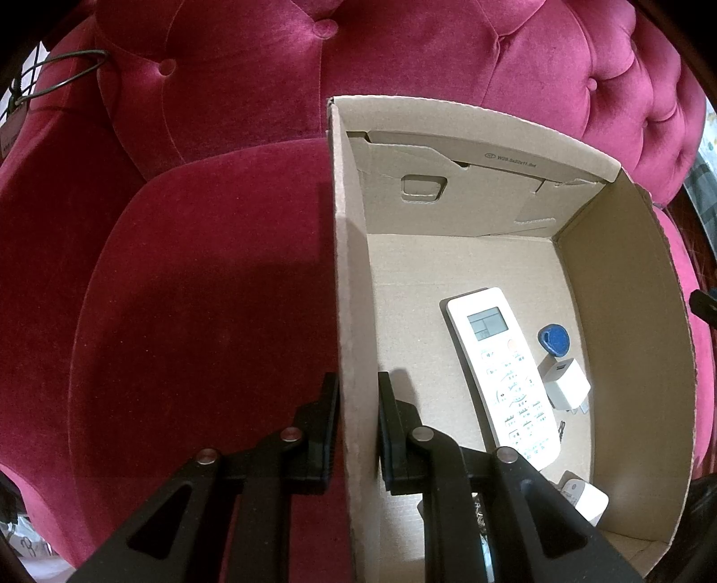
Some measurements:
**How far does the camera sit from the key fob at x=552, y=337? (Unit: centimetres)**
About 17.7 centimetres.

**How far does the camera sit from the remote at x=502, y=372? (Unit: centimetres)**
About 15.6 centimetres.

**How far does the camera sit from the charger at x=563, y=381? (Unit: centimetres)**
About 14.6 centimetres.

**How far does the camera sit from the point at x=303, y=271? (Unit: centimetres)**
About 20.1 centimetres.

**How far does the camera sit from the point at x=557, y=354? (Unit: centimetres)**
About 17.2 centimetres.

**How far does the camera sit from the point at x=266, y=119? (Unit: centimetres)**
About 24.6 centimetres.

